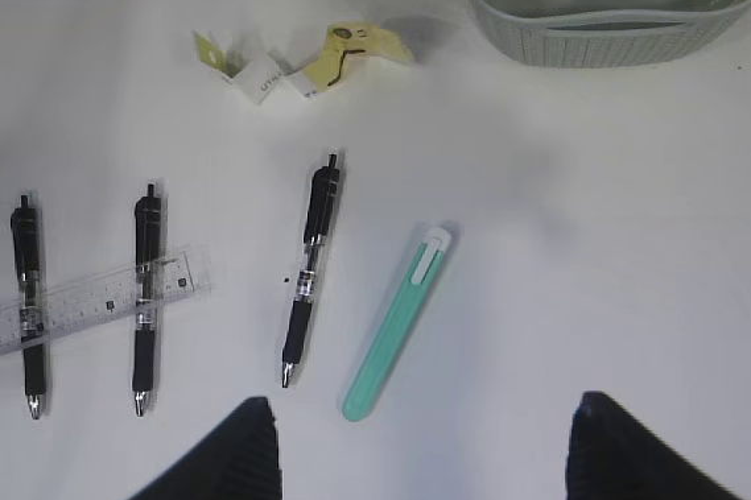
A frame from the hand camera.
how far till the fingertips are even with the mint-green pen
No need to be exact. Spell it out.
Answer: two hundred forty-seven millimetres
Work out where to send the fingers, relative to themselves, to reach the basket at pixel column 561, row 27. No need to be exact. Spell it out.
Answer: right seventy-one millimetres, up fifty-five millimetres and forward two hundred twenty millimetres
